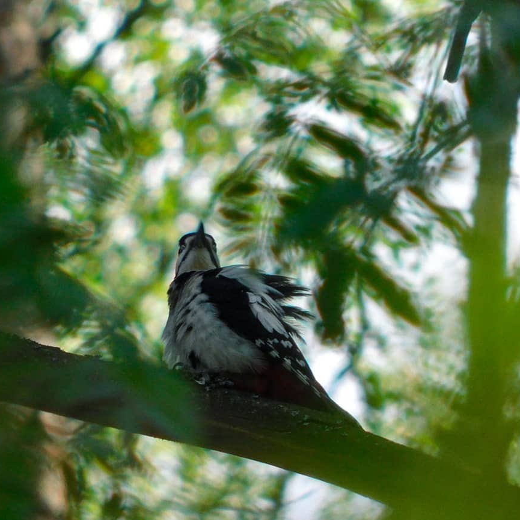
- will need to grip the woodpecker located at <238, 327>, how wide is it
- 4.1 in
